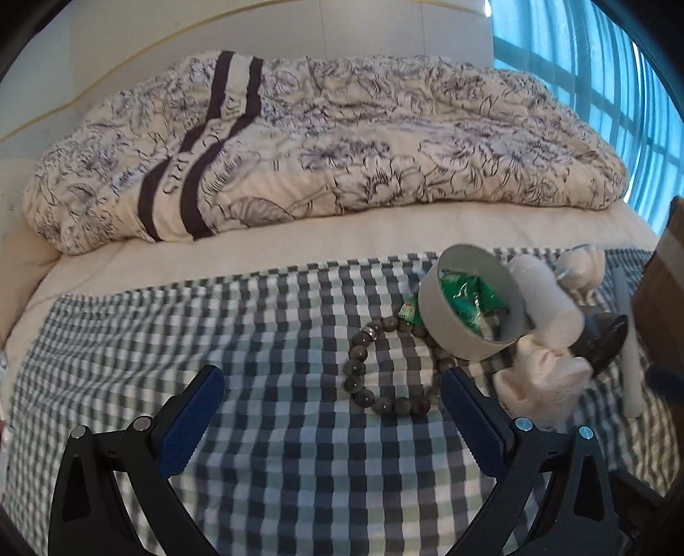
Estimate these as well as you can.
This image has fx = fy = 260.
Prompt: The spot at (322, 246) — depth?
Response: 27.9 centimeters

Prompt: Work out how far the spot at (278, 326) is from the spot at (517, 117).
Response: 58.9 centimeters

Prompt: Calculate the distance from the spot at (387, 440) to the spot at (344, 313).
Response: 10.1 centimeters

